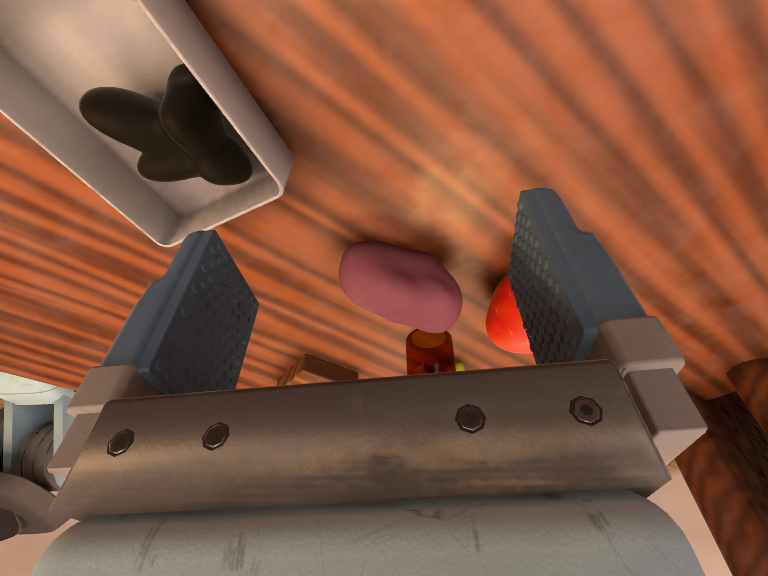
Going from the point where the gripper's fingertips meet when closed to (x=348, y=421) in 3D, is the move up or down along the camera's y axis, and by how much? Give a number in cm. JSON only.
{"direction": "down", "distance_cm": 3.4}

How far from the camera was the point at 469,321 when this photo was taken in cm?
47.1

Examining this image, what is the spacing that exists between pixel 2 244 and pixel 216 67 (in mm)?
328

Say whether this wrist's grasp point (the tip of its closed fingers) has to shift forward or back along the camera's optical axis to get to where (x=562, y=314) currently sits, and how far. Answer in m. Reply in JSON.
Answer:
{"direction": "back", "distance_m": 0.043}

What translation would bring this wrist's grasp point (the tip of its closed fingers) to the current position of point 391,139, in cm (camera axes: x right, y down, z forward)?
(1.0, -10.7, 17.2)

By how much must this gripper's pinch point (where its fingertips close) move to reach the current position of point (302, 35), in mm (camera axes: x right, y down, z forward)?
(-50, -156, 121)

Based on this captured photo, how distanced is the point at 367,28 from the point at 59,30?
0.657ft

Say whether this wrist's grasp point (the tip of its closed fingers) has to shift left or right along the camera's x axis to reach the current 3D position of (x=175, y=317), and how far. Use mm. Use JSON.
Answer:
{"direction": "left", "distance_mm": 50}

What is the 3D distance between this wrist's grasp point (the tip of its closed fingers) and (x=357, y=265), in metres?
0.219

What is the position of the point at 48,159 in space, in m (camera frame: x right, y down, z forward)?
(-0.280, -0.107, 0.317)

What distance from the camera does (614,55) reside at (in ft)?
0.848

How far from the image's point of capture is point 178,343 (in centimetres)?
9.8

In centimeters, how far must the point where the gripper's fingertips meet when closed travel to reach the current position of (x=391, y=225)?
23.9

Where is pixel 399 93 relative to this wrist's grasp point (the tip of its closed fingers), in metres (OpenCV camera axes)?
(0.016, -0.131, 0.147)

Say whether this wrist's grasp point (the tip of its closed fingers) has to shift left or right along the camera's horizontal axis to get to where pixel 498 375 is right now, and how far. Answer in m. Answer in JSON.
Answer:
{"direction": "right", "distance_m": 0.024}

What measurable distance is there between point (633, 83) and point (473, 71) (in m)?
0.116

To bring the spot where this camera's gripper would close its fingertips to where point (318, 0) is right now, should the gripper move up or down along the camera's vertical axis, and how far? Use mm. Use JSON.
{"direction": "up", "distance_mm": 169}

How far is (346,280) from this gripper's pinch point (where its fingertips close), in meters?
0.226

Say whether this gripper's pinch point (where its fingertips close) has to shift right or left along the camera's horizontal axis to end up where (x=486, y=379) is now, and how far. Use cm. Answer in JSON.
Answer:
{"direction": "right", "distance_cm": 2.2}

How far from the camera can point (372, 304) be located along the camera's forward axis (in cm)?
36.0
